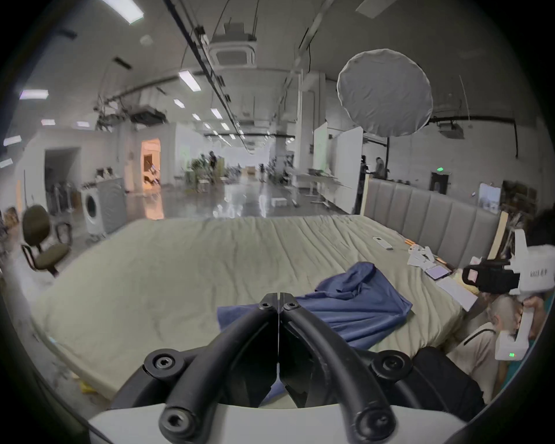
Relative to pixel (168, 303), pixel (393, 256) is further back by 32.1cm.
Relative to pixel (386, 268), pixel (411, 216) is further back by 25.6cm.
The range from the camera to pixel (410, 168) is 614.5cm.
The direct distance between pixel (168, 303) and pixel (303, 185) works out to 580.8cm.
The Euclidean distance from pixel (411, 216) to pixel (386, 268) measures 53.3cm.
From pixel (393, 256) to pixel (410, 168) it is 857.2cm.
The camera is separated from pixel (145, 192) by 499.1cm.
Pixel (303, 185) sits 582.6cm from the camera.
